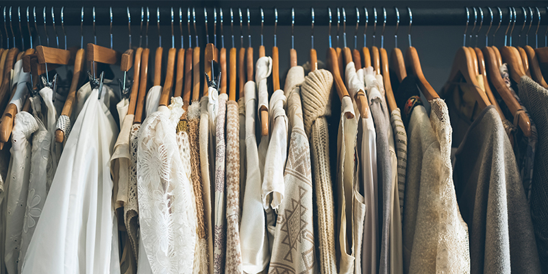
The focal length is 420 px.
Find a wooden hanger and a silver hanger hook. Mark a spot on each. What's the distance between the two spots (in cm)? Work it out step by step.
Wooden hanger: pixel (505, 91), depth ≈ 66.3 cm
Silver hanger hook: pixel (63, 26), depth ≈ 71.4 cm
Gap in the image plane ≈ 73.2 cm
Depth gap = 71.4 - 66.3 = 5.1 cm
Total distance = √(gap in the image plane² + depth gap²) = √(73.2² + 5.1²) = 73.4 cm
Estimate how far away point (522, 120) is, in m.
0.612
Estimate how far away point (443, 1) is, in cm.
92.4
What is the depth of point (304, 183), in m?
0.572
